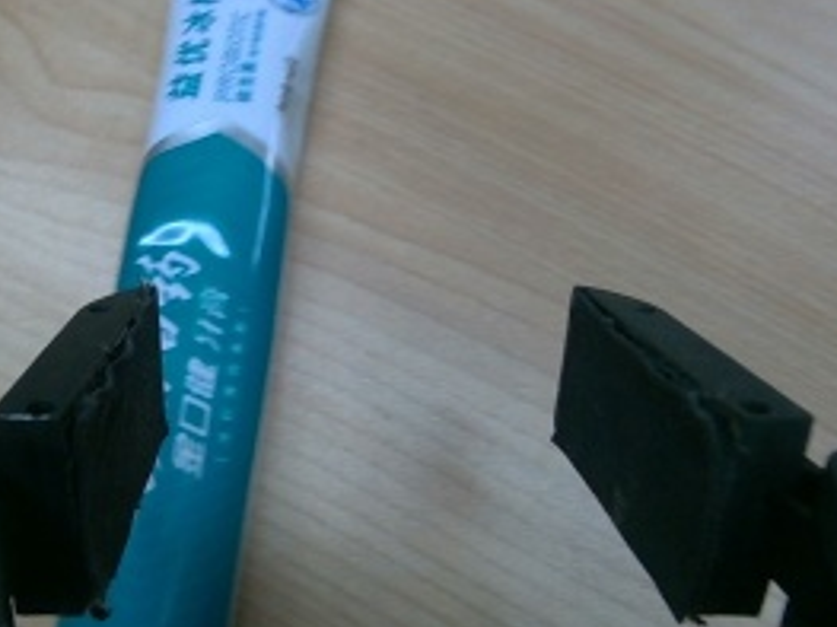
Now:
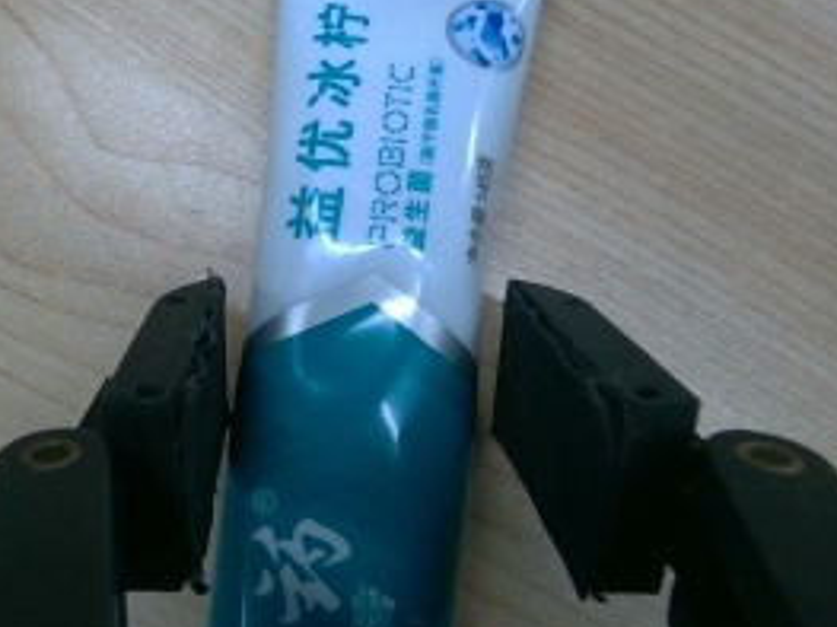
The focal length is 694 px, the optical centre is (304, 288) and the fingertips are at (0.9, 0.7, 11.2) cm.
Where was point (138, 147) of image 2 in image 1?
[81, 81]
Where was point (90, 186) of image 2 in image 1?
[46, 104]
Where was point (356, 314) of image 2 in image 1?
[208, 138]
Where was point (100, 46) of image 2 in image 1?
[58, 26]
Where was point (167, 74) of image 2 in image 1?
[101, 41]
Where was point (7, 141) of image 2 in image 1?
out of view
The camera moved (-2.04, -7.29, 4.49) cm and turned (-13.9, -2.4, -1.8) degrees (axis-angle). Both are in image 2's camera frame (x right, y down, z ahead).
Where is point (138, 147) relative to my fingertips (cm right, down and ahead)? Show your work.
Match in image 1: (81, 81)
Lens distortion: small
With the camera's turn undone = (81, 81) rotated by (13.9, 2.4, 1.8) degrees = (100, -124)
Disparity in y = -124 − 147 = -271 px
Pixels from centre = -124 − 288 = -412 px
Depth = (focal length × move down − pixels from centre × move ahead) / disparity = (694 × (-7.29) − (-412) × 4.49) / (-271) = (-5059.26 − (-1849.88)) / (-271) = -3209.38 / (-271) = 11.8 cm
Right of the camera = (x − centre x) × depth / focal length = (138 − 304) × 11.8 / 694 = -2.8 cm
Down from the camera = (y − centre y) × depth / focal length = (147 − 288) × 11.8 / 694 = -2.4 cm
Offset = (right, down, depth) − fingertips = (-2.8, -2.4, 11.8) − (0.9, 0.7, 11.2) = (-3.7, -3.1, 0.6) cm
Would the fingertips close on that exact spot? no
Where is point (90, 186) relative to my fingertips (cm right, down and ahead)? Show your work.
Match in image 1: (46, 104)
Lens distortion: small
With the camera's turn undone = (46, 104) rotated by (13.9, 2.4, 1.8) degrees = (63, -97)
Disparity in y = -97 − 186 = -283 px
Pixels from centre = -97 − 288 = -385 px
Depth = (focal length × move down − pixels from centre × move ahead) / disparity = (694 × (-7.29) − (-385) × 4.49) / (-283) = (-5059.26 − (-1728.65)) / (-283) = -3330.61 / (-283) = 11.8 cm
Right of the camera = (x − centre x) × depth / focal length = (90 − 304) × 11.8 / 694 = -3.6 cm
Down from the camera = (y − centre y) × depth / focal length = (186 − 288) × 11.8 / 694 = -1.7 cm
Offset = (right, down, depth) − fingertips = (-3.6, -1.7, 11.8) − (0.9, 0.7, 11.2) = (-4.5, -2.4, 0.6) cm
Would the fingertips close on that exact spot? no
